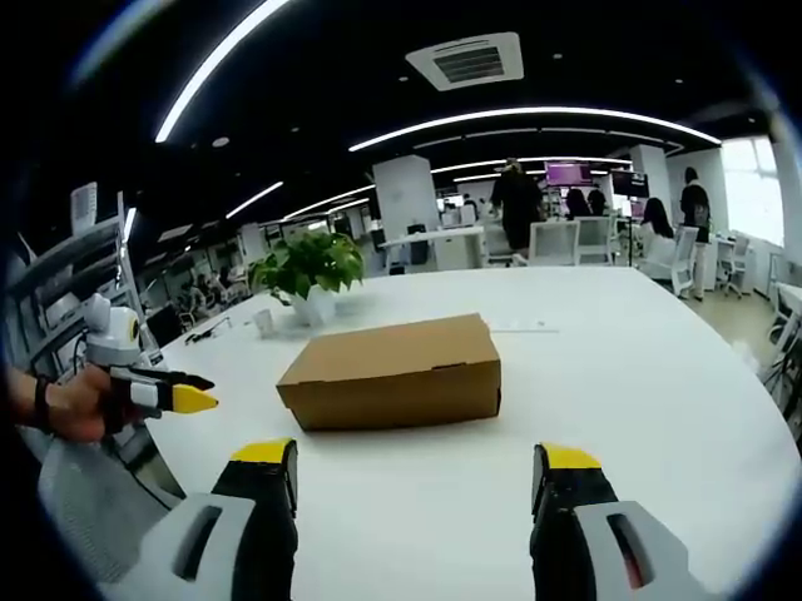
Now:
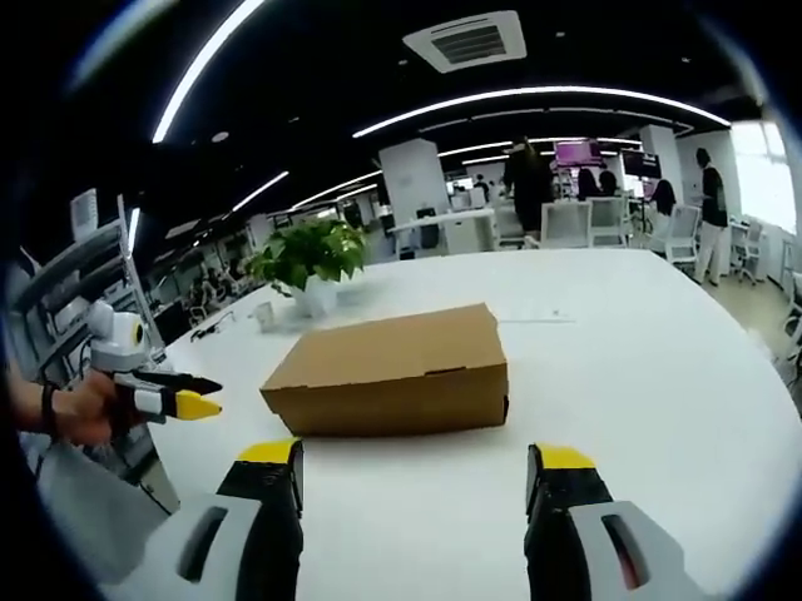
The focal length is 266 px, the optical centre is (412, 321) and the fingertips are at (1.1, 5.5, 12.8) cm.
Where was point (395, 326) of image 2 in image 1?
[396, 332]
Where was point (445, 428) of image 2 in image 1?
[442, 420]
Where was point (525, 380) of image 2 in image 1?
[516, 383]
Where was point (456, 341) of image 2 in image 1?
[453, 344]
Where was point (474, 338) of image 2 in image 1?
[469, 342]
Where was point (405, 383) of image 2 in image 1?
[409, 379]
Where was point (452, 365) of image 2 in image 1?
[453, 362]
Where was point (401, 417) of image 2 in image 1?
[405, 410]
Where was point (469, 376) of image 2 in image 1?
[468, 371]
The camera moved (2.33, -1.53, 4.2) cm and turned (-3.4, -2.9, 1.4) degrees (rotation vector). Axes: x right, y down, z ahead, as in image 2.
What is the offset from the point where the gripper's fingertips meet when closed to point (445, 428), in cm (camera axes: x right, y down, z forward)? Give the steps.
Same point in image 1: (442, 420)
Lens distortion: small
Corrected for the turn = (442, 420) rotated by (3.4, 2.9, -1.4) degrees = (457, 402)
Shift in y = 402 − 428 = -26 px
Pixels from centre = 402 − 321 = 81 px
Depth = (focal length × move down − pixels from centre × move ahead) / shift = (266 × (-1.53) − 81 × 4.2) / (-26) = (-406.98 − 340.2) / (-26) = -747.18 / (-26) = 28.7 cm
Right of the camera ≈ 3.7 cm
Down from the camera ≈ 12.4 cm
Offset = (right, down, depth) − fingertips = (3.7, 12.4, 28.7) − (1.1, 5.5, 12.8) = (2.6, 6.9, 15.9) cm
Between the fingers? no
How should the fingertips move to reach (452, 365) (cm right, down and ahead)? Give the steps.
Same point in image 1: (453, 362)
Lens distortion: small
Corrected for the turn = (453, 362) rotated by (3.4, 2.9, -1.4) degrees = (467, 345)
Shift in y = 345 − 365 = -20 px
Pixels from centre = 345 − 321 = 24 px
Depth = (focal length × move down − pixels from centre × move ahead) / shift = (266 × (-1.53) − 24 × 4.2) / (-20) = (-406.98 − 100.8) / (-20) = -507.78 / (-20) = 25.4 cm
Right of the camera = (x − centre x) × depth / focal length = (452 − 412) × 25.4 / 266 = 3.8 cm
Down from the camera = (y − centre y) × depth / focal length = (365 − 321) × 25.4 / 266 = 4.2 cm
Offset = (right, down, depth) − fingertips = (3.8, 4.2, 25.4) − (1.1, 5.5, 12.8) = (2.7, -1.3, 12.6) cm
Between the fingers? no
